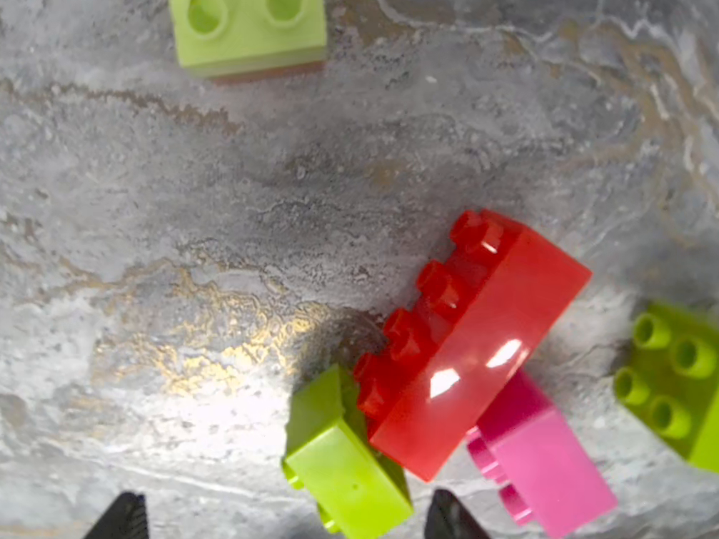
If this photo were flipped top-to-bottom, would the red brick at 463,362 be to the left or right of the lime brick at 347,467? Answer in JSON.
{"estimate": "right"}
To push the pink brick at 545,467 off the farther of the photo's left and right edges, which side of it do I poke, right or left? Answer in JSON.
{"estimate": "right"}
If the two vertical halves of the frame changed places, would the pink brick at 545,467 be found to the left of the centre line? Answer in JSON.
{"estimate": "yes"}
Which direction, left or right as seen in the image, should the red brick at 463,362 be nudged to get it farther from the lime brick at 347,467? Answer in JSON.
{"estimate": "right"}
